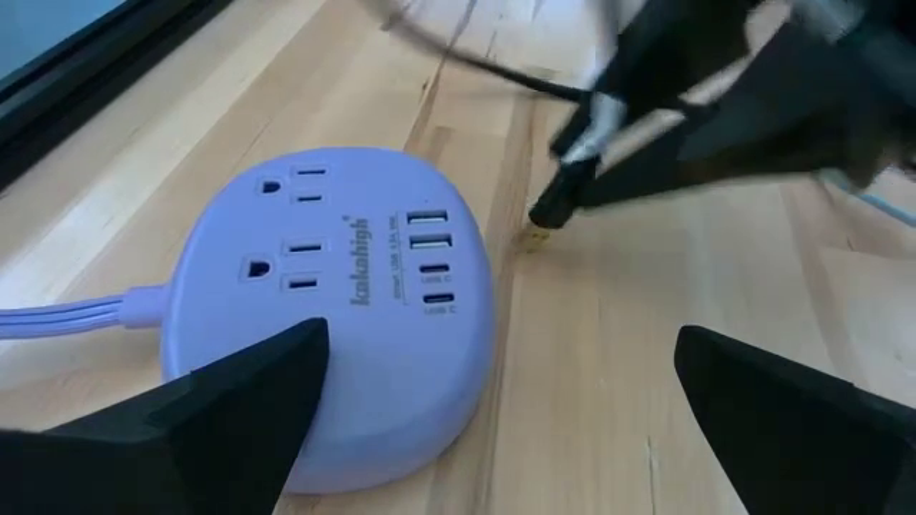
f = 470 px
For a straight-on approach to the topmost USB port located at x=418, y=216, shift the end effector 2.4 cm left and 2.0 cm up.
Centering the claw on the purple power hub located at x=335, y=236 means moving it 4.7 cm left and 1.6 cm up.
Projected onto the approach axis, the distance from the fingertips to the purple power hub located at x=335, y=236 comes to 3.3 cm.
The picture puts the topmost USB port located at x=418, y=216 at a depth of 14.4 cm.
